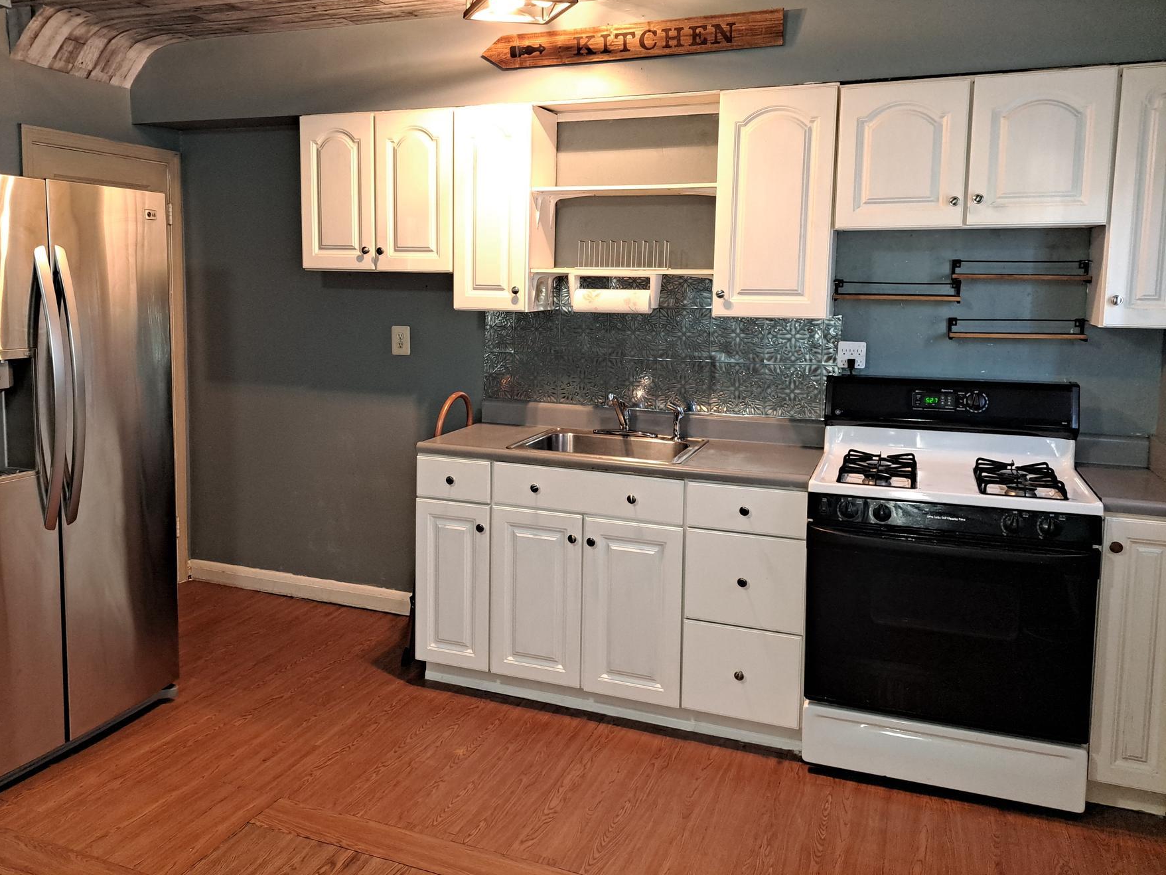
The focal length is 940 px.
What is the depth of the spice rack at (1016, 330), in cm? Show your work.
Edges: (945, 328), (1085, 330)
Actual span ≈ 46.6 cm
Apparent span = sqrt((1085 - 945)^2 + (330 - 328)^2) = 140 px
Distance from the camera = focal length * actual span / apparent span = 940 * 46.6 / 140 = 312.9 cm
